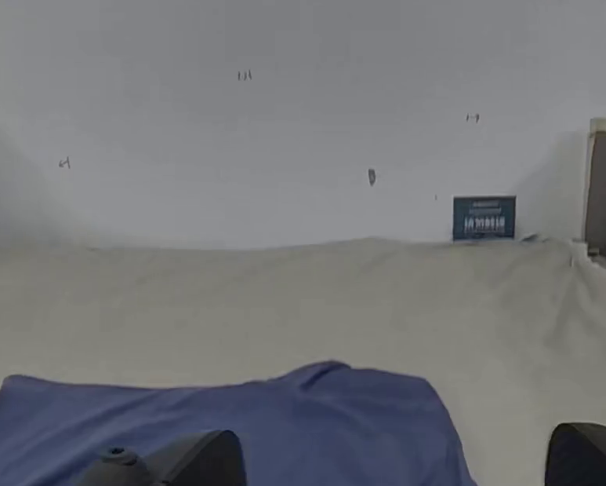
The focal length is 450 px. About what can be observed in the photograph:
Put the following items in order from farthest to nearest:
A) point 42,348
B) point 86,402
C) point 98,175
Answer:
point 98,175 → point 42,348 → point 86,402

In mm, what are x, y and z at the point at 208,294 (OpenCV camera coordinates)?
(-196, 105, 910)

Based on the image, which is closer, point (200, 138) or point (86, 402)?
point (86, 402)

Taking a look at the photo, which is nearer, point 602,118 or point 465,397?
point 465,397

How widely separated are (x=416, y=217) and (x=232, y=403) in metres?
0.80

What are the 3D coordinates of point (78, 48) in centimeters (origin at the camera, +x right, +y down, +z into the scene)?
(-72.4, -58.2, 121.4)

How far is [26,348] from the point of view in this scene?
2.328ft

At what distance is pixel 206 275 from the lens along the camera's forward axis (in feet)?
3.32

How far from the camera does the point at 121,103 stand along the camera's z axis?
1.24m

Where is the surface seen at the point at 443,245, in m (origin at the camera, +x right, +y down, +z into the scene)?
(0.355, 0.007, 1.091)

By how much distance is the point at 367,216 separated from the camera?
1.21 m

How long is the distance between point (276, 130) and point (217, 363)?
0.71 meters

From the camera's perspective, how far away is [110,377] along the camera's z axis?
0.63 m

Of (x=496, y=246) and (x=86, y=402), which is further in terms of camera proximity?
(x=496, y=246)

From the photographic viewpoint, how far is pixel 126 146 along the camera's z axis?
1273mm

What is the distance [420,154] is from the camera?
44.57 inches

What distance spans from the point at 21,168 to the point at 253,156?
34.29 inches

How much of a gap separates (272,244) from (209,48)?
0.57 metres

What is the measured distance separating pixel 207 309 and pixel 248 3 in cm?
80.1

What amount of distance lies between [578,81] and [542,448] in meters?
1.01

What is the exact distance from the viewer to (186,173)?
1.26 metres

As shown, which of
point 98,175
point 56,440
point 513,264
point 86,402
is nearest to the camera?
point 56,440

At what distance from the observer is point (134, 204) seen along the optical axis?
1.32m
